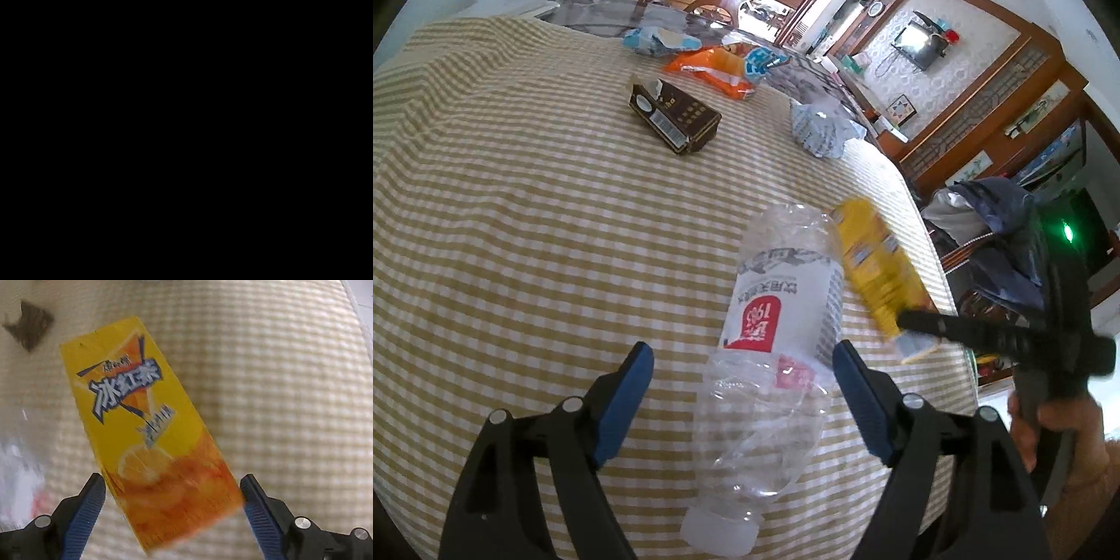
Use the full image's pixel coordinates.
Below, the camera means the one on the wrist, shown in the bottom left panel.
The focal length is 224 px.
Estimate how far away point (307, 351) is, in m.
0.145
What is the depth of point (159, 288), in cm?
19.1
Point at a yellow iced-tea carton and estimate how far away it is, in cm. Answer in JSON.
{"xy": [143, 430], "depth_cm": 10.7}
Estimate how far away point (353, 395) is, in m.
0.129
